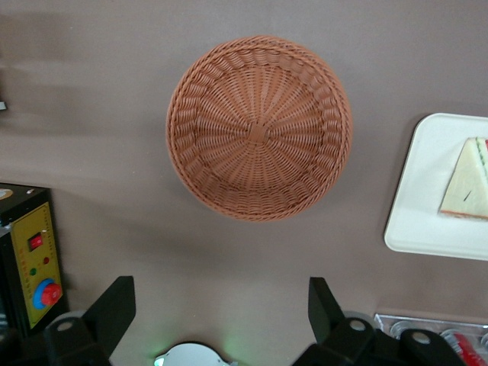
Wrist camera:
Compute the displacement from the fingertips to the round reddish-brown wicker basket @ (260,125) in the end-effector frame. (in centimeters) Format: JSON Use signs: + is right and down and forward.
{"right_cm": 3.9, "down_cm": -9.9, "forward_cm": 36.1}
